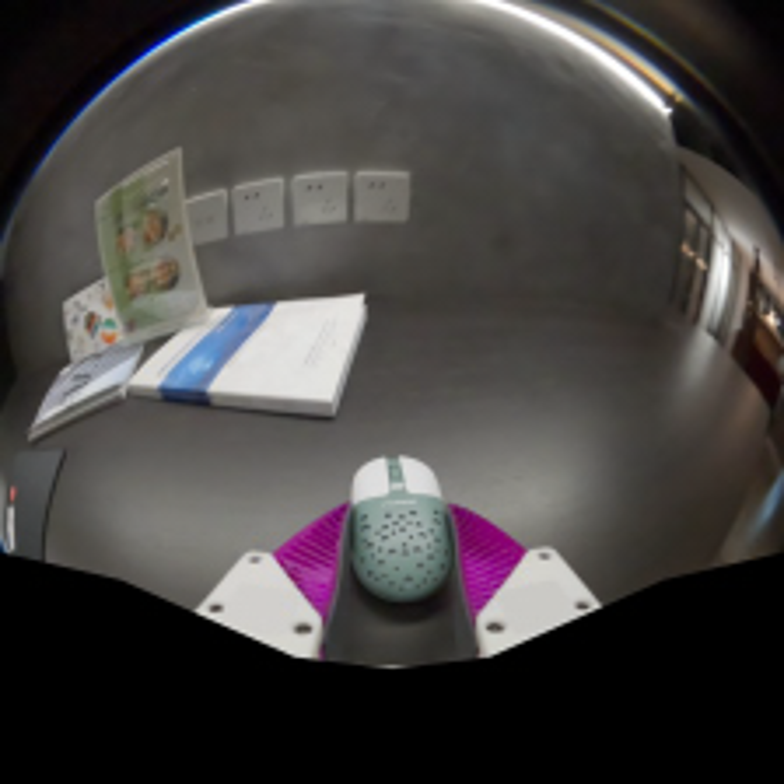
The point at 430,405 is 0 mm above the table.
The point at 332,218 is 153 mm above the table.
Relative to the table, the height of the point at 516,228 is 155 mm.
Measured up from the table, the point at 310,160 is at 260 mm.
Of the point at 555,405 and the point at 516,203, the point at 555,405 is lower.
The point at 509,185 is 240 mm above the table.
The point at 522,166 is 286 mm above the table.
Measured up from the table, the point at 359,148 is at 279 mm.
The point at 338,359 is 25 mm above the table.
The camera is 201 mm above the table.
